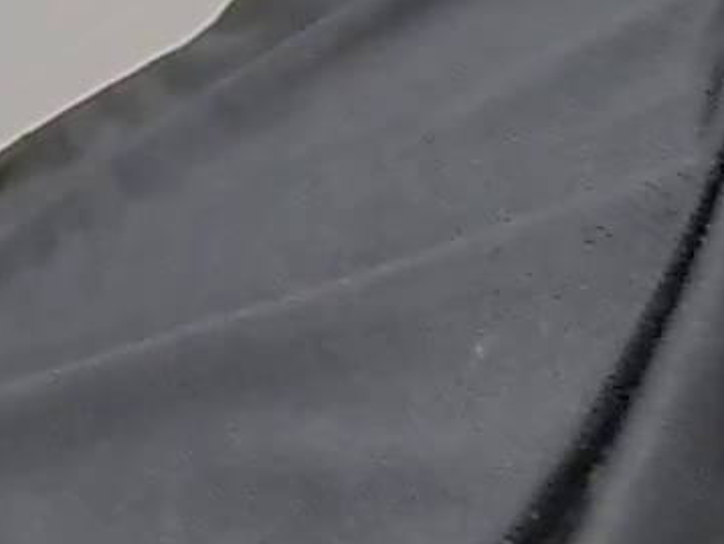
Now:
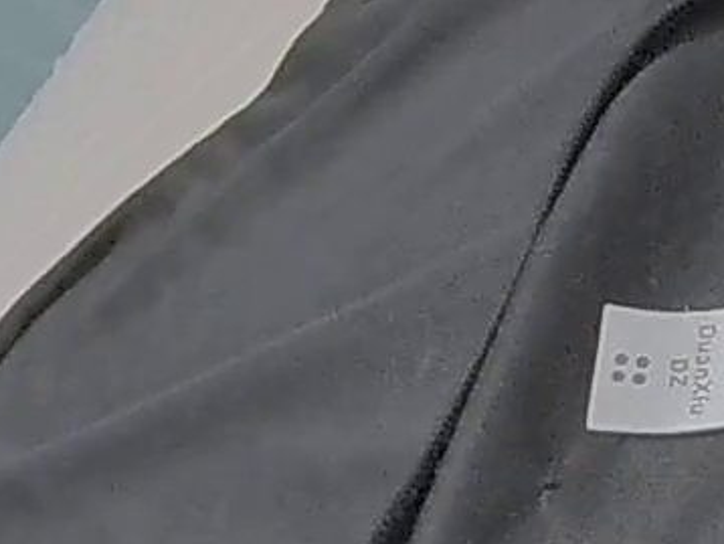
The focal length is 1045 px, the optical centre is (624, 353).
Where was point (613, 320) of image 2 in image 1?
out of view
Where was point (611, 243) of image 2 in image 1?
out of view
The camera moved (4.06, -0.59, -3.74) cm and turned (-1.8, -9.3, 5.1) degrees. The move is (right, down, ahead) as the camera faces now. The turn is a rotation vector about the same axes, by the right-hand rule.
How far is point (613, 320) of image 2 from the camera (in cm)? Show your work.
In image 1: out of view, so can't triangulate
Depth ≈ 15.4 cm
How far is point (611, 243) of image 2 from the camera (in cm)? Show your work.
In image 1: out of view, so can't triangulate
Depth ≈ 15.6 cm
